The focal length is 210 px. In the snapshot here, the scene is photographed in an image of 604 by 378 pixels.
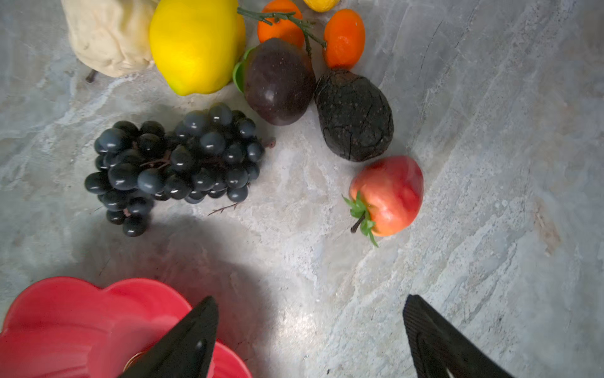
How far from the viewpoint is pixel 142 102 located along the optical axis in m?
0.211

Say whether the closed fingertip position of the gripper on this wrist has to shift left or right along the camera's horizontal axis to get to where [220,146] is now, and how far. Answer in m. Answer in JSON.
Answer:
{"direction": "left", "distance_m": 0.068}

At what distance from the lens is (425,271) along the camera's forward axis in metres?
0.217

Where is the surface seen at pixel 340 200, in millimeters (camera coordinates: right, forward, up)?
(34, 216, -12)

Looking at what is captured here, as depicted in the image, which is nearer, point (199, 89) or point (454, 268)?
point (199, 89)

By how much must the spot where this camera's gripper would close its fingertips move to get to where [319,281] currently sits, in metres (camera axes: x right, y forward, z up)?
(0.012, 0.122, -0.040)

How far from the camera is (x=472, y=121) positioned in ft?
0.697

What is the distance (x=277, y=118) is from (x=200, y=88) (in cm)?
7.0

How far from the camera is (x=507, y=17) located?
209 mm

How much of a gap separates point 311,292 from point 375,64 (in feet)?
0.736

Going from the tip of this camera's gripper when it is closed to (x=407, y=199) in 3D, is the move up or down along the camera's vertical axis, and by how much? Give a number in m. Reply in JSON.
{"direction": "up", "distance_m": 0.042}

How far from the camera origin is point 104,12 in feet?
0.495

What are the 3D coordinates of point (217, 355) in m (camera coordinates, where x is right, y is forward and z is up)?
(-0.078, 0.182, -0.135)

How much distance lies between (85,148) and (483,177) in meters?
0.404

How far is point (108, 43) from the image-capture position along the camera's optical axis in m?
0.163

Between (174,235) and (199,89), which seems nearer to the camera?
(199,89)

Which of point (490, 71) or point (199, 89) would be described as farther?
point (490, 71)

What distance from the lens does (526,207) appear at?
0.215 m

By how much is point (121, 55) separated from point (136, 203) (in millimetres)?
117

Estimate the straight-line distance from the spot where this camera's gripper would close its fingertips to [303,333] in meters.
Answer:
0.153

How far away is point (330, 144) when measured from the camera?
18.3cm

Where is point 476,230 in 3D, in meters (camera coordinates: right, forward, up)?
(0.172, 0.216, -0.041)

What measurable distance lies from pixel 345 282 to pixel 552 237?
0.216 m

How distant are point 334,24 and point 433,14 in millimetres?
113

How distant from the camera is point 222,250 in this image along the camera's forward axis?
216mm
